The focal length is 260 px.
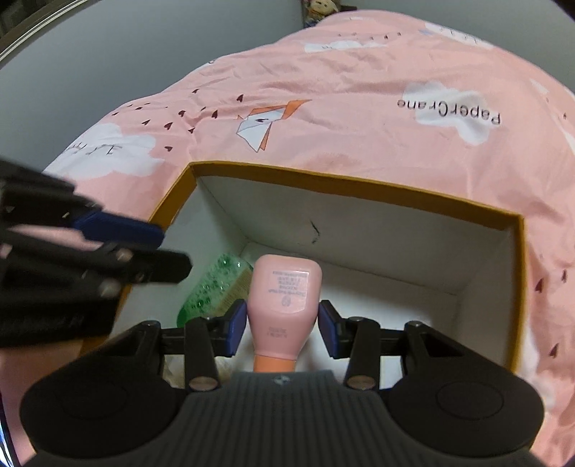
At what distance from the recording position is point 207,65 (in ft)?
1.575

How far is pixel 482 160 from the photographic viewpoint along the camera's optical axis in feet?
0.908

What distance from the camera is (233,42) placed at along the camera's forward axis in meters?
1.124

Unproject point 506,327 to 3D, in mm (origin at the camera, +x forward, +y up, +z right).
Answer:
(82, -38, 97)

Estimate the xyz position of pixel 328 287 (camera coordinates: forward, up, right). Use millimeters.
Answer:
(223, -40, 37)

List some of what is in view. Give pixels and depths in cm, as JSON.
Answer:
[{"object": "orange-rimmed white cardboard box", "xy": [345, 187], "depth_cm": 13.8}, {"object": "pink plastic bottle", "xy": [284, 298], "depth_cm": 13.7}]

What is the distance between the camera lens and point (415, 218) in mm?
134

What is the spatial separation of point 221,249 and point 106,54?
3.519 feet

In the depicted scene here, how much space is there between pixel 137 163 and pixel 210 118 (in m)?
0.158

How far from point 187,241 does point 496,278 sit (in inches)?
8.19

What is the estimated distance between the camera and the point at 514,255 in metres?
0.092

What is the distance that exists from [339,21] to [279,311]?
909 millimetres

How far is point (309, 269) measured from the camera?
0.145 m

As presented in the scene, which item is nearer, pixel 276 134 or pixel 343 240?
pixel 343 240

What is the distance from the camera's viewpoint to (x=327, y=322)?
0.367 ft

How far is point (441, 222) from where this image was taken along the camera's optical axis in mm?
126

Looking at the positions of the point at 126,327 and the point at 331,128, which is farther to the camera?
the point at 331,128

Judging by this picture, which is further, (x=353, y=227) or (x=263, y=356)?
(x=353, y=227)
